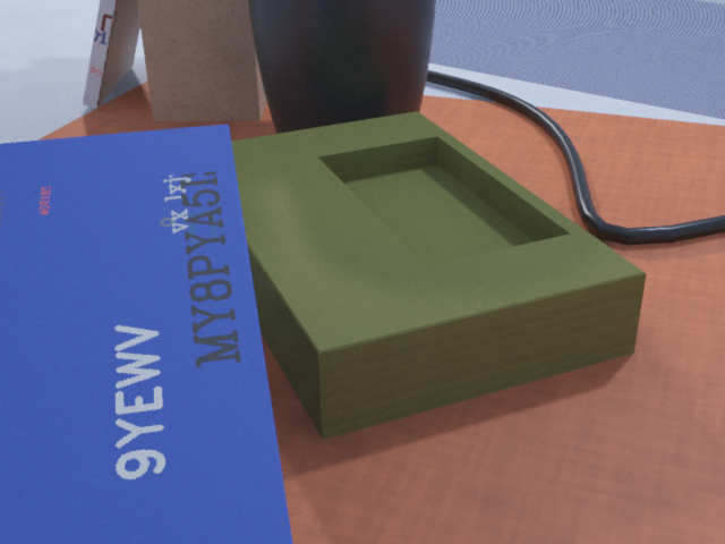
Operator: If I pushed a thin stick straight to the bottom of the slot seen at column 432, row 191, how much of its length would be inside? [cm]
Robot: ~1.2 centimetres.
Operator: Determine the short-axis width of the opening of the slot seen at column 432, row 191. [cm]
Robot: ~4.9 centimetres.
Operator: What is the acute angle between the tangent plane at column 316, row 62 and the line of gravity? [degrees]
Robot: ~5°.
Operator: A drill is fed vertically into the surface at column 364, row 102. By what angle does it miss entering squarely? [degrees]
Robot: ~82°.
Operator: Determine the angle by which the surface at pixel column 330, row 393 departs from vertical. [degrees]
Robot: ~0°.
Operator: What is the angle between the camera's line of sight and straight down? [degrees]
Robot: ~61°.
